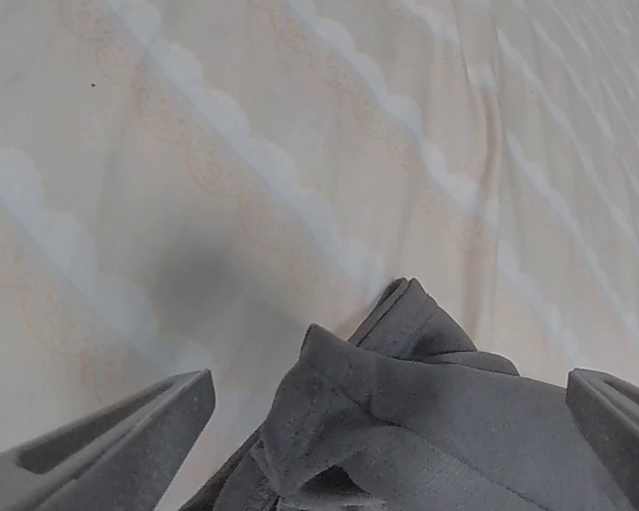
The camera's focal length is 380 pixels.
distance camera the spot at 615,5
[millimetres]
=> Around 435 millimetres.
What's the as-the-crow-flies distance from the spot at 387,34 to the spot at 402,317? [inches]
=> Around 6.2 inches.
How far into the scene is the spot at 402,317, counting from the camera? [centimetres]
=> Around 16.1 centimetres.
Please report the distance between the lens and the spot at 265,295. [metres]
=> Around 0.148 metres.
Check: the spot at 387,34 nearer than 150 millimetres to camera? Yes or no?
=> No.
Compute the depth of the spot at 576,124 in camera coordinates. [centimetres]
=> Around 27.2 centimetres.
